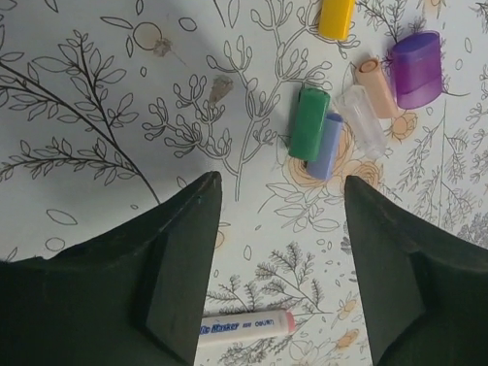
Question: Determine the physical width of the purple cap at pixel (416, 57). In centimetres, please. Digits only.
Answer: 2.4

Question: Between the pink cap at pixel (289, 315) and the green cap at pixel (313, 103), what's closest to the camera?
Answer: green cap

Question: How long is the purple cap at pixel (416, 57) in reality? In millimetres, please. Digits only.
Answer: 35

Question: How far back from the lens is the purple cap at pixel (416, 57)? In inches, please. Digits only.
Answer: 6.9

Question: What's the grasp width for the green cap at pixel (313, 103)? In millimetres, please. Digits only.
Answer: 12

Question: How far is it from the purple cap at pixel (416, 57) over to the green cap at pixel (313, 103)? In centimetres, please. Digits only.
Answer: 5.6

